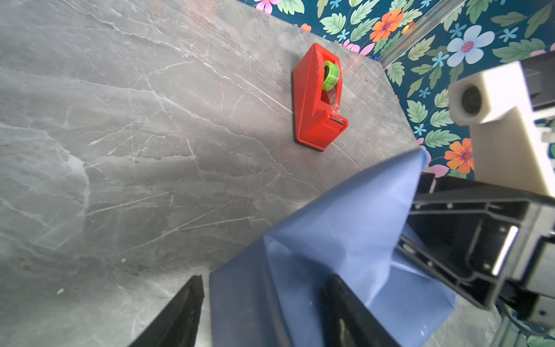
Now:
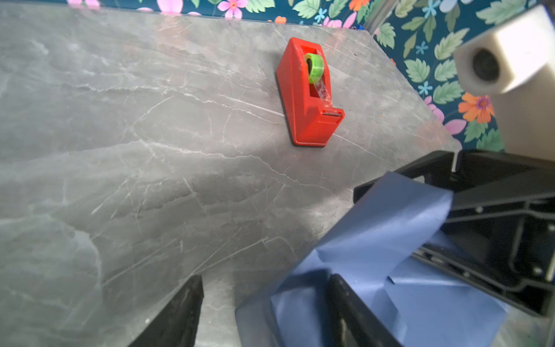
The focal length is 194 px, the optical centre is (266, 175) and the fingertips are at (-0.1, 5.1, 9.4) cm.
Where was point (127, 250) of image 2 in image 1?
[117, 189]
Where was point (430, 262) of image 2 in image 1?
[401, 249]
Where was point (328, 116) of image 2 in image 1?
[333, 122]
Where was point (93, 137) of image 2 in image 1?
[107, 74]
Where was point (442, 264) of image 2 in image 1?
[412, 252]
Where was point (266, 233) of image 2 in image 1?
[254, 212]
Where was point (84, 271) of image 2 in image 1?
[71, 196]
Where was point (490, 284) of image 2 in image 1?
[448, 274]
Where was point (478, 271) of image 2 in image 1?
[440, 262]
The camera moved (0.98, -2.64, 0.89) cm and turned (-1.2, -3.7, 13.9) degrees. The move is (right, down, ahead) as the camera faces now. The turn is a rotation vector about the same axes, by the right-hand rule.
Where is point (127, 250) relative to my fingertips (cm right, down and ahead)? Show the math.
In image 1: (117, 189)
Lens distortion: small, but non-square pixels can throw off triangulation
Estimated depth: about 18.3 cm
Right of the camera: about -13.1 cm
Down from the camera: about 6.6 cm
Offset = (right, down, depth) - fingertips = (-13.1, 6.6, 18.3) - (-0.1, 5.1, 9.4) = (-13.0, 1.5, 8.9) cm
Between the fingers? no
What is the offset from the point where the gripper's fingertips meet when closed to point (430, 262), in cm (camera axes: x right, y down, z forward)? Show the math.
In image 1: (401, 249)
Lens distortion: small
With the camera's turn undone = (401, 249) rotated by (1.2, 3.7, -13.9) degrees = (434, 211)
Shift in y = 211 - 262 = -51 px
Pixels from centre = 211 - 175 = 36 px
Depth = (focal length * move down - pixels from centre * move ahead) / shift = (194 * (-2.64) - 36 * 0.89) / (-51) = (-512.16 - 32.04) / (-51) = -544.2 / (-51) = 10.7 cm
Right of the camera: about 9.1 cm
Down from the camera: about 4.5 cm
Offset = (right, down, depth) - fingertips = (9.1, 4.5, 10.7) - (-0.1, 5.1, 9.4) = (9.2, -0.6, 1.3) cm
Between the fingers? no
